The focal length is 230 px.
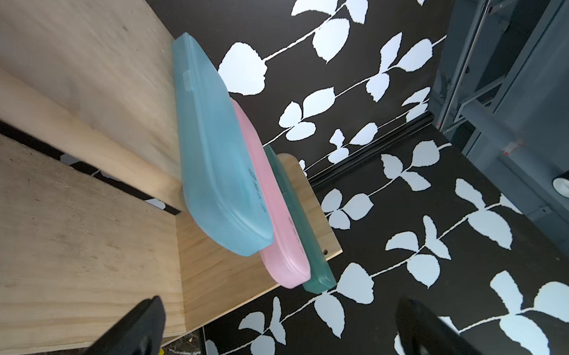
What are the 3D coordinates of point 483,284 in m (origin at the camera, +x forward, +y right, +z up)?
(0.578, 0.495, -0.250)

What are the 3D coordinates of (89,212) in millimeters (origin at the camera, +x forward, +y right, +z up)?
(306, -256, -43)

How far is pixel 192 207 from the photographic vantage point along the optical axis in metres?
0.11

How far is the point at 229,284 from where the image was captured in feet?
1.21

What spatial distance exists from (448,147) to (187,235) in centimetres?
78.9

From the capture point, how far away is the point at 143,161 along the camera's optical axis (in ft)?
0.33

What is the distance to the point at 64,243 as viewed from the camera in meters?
0.26

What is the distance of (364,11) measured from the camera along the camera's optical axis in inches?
17.44

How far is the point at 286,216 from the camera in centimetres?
22.8

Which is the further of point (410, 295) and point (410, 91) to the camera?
point (410, 91)

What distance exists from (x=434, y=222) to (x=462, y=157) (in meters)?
0.22

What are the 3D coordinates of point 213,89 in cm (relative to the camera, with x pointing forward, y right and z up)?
(21.1, -6.4, 7.4)

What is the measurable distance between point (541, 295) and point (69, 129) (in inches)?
33.47

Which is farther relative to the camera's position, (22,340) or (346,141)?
(346,141)

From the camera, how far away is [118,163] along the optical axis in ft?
0.32

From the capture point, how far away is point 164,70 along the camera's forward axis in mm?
174

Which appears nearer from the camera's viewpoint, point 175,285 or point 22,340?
point 22,340

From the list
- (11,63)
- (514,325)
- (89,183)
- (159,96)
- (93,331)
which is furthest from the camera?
(514,325)

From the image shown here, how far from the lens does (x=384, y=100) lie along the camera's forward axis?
2.180ft

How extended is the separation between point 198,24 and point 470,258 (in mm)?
787

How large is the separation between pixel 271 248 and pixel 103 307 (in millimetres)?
240

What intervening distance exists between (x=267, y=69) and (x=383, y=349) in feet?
2.27

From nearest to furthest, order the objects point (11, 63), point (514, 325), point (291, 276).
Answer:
point (11, 63) < point (291, 276) < point (514, 325)
